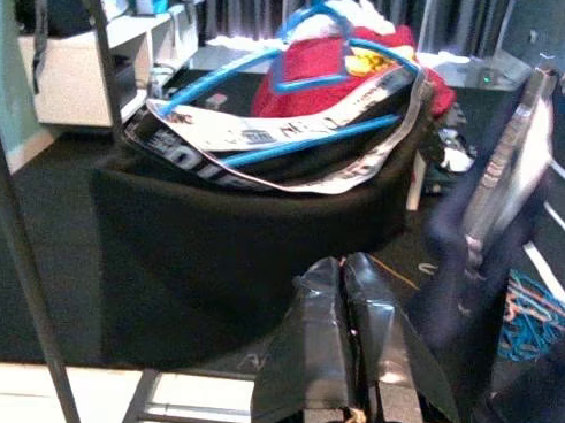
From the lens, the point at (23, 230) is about 18.1 inches away.
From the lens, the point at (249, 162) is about 13.7 inches away.
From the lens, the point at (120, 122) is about 27.5 inches away.
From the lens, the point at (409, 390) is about 2.6 inches away.
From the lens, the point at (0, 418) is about 35.5 inches away.
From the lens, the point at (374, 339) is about 2.9 inches away.
